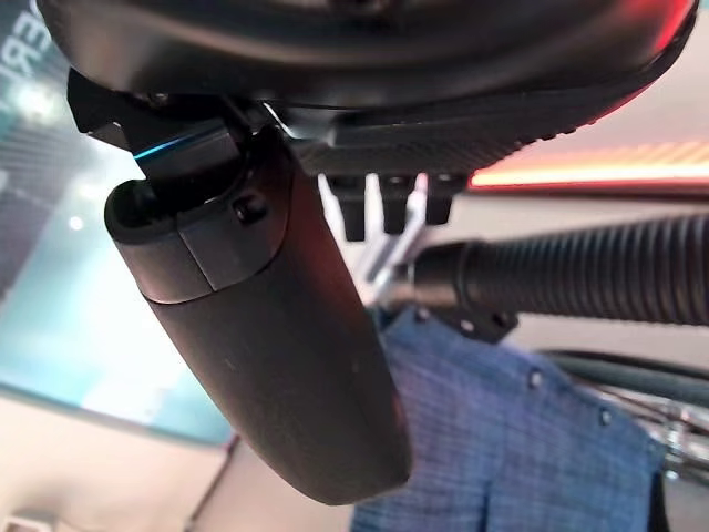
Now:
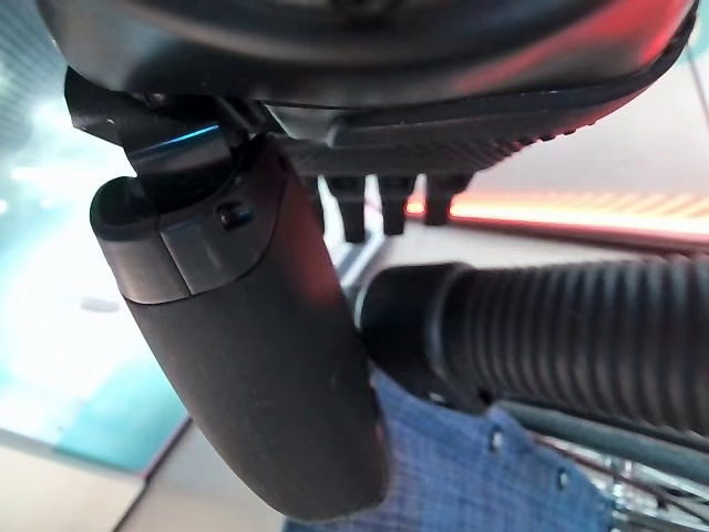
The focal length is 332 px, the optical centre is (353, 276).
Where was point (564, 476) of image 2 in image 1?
[606, 414]
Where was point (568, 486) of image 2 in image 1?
[611, 423]
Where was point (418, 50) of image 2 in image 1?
on the gripper
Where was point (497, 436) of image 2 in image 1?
[536, 375]
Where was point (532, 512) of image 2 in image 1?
[574, 441]
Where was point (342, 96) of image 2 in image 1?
on the gripper
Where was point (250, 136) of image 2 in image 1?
on the gripper
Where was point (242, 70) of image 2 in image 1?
on the gripper
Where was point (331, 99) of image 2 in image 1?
on the gripper
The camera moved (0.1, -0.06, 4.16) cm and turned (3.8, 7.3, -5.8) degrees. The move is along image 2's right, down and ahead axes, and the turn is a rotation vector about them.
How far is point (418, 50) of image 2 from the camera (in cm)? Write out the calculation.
Match in image 1: it moves with the camera, so can't triangulate
Estimated depth ≈ 4.3 cm
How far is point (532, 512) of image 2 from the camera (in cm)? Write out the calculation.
Match in image 1: (574, 441)
Lens distortion: small
With the camera's turn undone = (574, 441) rotated by (-3.8, -7.3, 5.8) degrees = (506, 476)
Shift in y = 476 − 512 = -36 px
Pixels from centre = 476 − 276 = 200 px
Depth = (focal length × move down − pixels from centre × move ahead) / shift = (332 × (-0.06) − 200 × 4.16) / (-36) = (-19.92 − 832) / (-36) = -851.92 / (-36) = 23.7 cm
